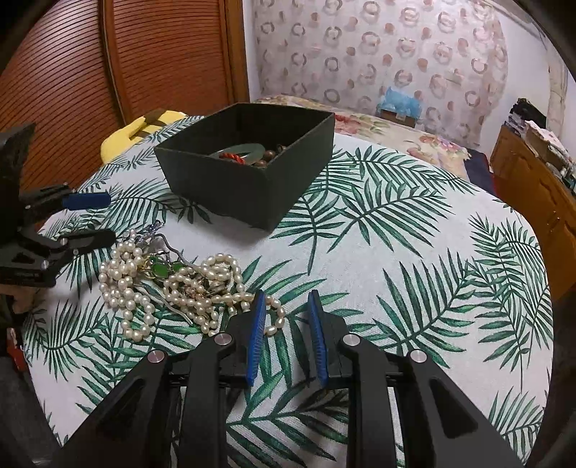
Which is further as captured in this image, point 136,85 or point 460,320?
point 136,85

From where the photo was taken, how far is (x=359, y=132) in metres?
0.96

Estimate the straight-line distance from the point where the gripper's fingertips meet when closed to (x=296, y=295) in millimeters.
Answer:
8

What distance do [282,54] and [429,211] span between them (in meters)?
2.23

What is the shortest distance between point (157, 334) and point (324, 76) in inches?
86.31

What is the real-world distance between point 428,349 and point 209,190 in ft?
0.64

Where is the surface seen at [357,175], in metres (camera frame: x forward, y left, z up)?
(0.213, -0.072, 0.069)

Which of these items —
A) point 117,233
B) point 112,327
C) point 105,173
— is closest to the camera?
point 112,327

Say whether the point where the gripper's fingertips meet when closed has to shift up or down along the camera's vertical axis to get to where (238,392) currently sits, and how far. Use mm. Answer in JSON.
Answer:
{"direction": "down", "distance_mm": 44}

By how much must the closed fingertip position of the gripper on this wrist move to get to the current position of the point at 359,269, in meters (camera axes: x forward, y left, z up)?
(0.015, -0.048, 0.019)

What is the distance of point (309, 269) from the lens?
14.7 centimetres

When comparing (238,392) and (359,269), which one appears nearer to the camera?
(238,392)

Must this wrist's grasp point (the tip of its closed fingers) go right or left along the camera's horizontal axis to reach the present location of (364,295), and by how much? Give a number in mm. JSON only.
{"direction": "right", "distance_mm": 48}

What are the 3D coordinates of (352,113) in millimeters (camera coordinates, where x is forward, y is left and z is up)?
(1123, -395, 770)

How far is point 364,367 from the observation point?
0.06 metres

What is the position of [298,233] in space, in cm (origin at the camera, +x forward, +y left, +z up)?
(16.7, -0.9, 0.7)

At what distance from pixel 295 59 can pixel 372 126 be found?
126.9cm

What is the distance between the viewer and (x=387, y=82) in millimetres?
1391

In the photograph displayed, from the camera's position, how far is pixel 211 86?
0.97 metres

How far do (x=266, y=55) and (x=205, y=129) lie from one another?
2206 mm

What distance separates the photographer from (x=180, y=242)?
166 mm

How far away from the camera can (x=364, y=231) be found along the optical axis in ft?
0.54

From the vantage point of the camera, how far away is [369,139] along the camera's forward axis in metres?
0.91

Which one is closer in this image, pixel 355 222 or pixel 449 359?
pixel 449 359

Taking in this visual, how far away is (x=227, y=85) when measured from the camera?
1.07 meters

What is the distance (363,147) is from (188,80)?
107.9 centimetres

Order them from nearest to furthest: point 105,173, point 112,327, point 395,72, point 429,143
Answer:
point 112,327
point 105,173
point 429,143
point 395,72
